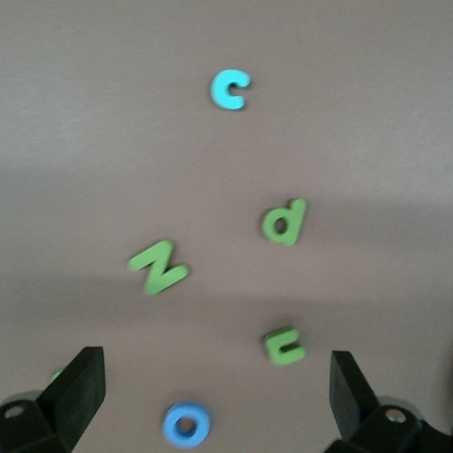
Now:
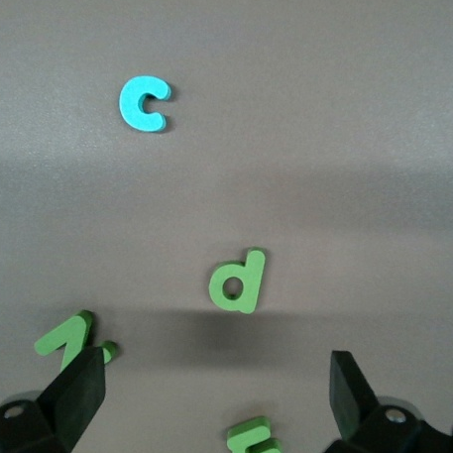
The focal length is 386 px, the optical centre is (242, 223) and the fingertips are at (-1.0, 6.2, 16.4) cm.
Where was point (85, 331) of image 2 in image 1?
[168, 253]
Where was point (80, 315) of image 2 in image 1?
[166, 241]
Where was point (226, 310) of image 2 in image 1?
[274, 242]
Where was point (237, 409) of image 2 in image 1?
[274, 319]
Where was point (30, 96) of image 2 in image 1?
[144, 77]
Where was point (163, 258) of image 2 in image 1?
[231, 202]
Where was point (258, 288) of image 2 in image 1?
[299, 227]
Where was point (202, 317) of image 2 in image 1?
[256, 247]
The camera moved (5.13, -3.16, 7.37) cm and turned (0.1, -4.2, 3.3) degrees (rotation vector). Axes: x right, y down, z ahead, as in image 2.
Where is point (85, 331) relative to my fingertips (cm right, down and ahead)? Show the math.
Match in image 1: (168, 253)
Lens distortion: small
Corrected for the turn = (168, 253) rotated by (-0.1, 4.2, -3.3) degrees = (199, 257)
Disparity in x = 199 − 85 = 114 px
Pixels from centre = 199 − 242 = -43 px
Depth = (focal length × move right − pixels from centre × move ahead) / disparity = (386 × 5.13 − (-43) × 7.37) / 114 = (1980.18 − (-316.91)) / 114 = 2297.09 / 114 = 20.1 cm
Right of the camera = (x − centre x) × depth / focal length = (85 − 242) × 20.1 / 386 = -8.2 cm
Down from the camera = (y − centre y) × depth / focal length = (331 − 223) × 20.1 / 386 = 5.6 cm
Offset = (right, down, depth) − fingertips = (-8.2, 5.6, 20.1) − (-1.0, 6.2, 16.4) = (-7.2, -0.6, 3.7) cm
Between the fingers? no
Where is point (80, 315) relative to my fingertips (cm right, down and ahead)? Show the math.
Match in image 1: (166, 241)
Lens distortion: small
Corrected for the turn = (166, 241) rotated by (-0.1, 4.2, -3.3) degrees = (196, 245)
Disparity in x = 196 − 80 = 116 px
Pixels from centre = 196 − 242 = -46 px
Depth = (focal length × move right − pixels from centre × move ahead) / disparity = (386 × 5.13 − (-46) × 7.37) / 116 = (1980.18 − (-339.02)) / 116 = 2319.2 / 116 = 20.0 cm
Right of the camera = (x − centre x) × depth / focal length = (80 − 242) × 20.0 / 386 = -8.4 cm
Down from the camera = (y − centre y) × depth / focal length = (315 − 223) × 20.0 / 386 = 4.8 cm
Offset = (right, down, depth) − fingertips = (-8.4, 4.8, 20.0) − (-1.0, 6.2, 16.4) = (-7.4, -1.4, 3.6) cm
Between the fingers? no
